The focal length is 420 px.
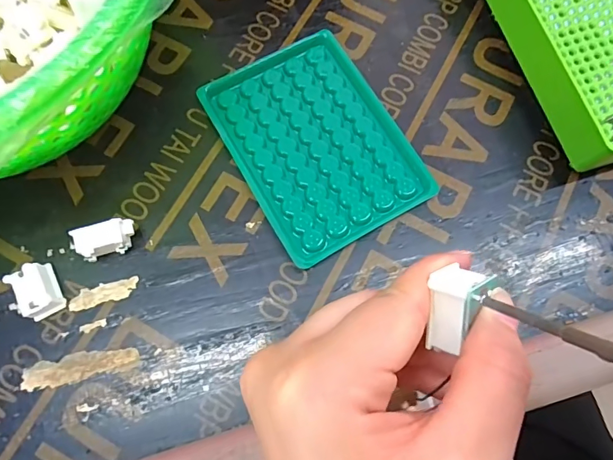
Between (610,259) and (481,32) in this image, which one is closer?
(610,259)

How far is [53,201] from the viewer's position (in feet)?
0.814

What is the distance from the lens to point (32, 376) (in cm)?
22.2

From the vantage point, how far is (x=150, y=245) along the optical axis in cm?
24.1

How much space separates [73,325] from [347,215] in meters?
0.159

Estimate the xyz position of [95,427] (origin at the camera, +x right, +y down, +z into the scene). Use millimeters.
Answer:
(-105, 99, 216)

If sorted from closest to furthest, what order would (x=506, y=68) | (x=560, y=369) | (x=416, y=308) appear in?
1. (x=416, y=308)
2. (x=560, y=369)
3. (x=506, y=68)

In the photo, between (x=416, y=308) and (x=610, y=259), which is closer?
(x=416, y=308)

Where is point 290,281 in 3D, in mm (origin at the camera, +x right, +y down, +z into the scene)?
(-9, 29, 235)

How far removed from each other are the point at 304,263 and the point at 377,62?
142 mm

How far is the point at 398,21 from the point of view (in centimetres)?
28.2

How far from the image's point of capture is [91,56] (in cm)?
16.4

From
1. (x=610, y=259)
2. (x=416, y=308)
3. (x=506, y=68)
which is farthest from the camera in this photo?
(x=506, y=68)

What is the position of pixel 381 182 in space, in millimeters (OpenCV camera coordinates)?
(44, -28, 248)

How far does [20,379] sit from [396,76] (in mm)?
273

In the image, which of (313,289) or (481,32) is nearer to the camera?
(313,289)

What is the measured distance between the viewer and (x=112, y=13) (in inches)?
6.52

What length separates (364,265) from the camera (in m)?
0.238

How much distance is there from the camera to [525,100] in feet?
0.867

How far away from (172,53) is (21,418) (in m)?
0.222

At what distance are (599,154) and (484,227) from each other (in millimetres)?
68

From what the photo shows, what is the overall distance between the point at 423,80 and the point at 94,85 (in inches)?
7.42

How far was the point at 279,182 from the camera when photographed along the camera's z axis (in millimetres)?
248
